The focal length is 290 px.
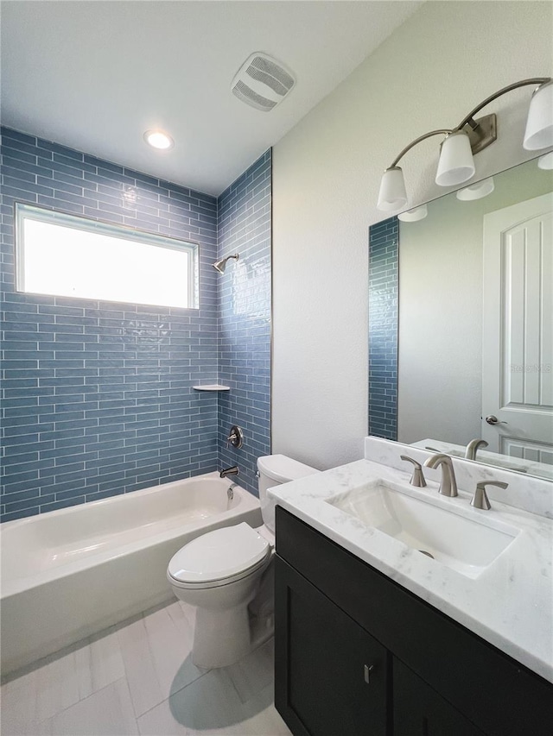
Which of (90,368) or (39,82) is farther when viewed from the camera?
(90,368)

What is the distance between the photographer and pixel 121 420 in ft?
7.20

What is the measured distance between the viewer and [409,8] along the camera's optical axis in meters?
1.16

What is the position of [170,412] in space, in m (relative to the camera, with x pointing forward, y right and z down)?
(2.40, -0.86, 0.37)

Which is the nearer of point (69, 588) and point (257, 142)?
point (69, 588)

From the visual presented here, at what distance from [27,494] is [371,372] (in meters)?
2.24

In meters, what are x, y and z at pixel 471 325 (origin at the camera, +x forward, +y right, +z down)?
(1.03, 0.68, -0.15)

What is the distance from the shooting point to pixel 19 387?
6.08ft

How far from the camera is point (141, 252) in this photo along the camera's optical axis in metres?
2.36

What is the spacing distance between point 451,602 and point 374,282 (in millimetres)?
1152

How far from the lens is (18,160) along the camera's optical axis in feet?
6.03

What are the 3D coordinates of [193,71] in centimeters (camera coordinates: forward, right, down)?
(142, -40, -144)

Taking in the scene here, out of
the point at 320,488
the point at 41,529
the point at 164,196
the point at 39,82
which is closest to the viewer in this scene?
the point at 320,488

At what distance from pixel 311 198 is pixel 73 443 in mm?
2205

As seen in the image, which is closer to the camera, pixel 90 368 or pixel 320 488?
pixel 320 488

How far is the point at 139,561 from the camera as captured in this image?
1.56 m

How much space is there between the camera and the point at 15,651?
1274 millimetres

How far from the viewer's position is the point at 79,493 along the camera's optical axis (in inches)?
80.4

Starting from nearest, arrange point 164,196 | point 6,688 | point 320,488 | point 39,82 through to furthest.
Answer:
point 320,488 → point 6,688 → point 39,82 → point 164,196

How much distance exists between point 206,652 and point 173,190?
9.71 ft

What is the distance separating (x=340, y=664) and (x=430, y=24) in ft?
7.07

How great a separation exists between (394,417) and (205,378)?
1.74 meters

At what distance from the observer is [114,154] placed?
203 cm
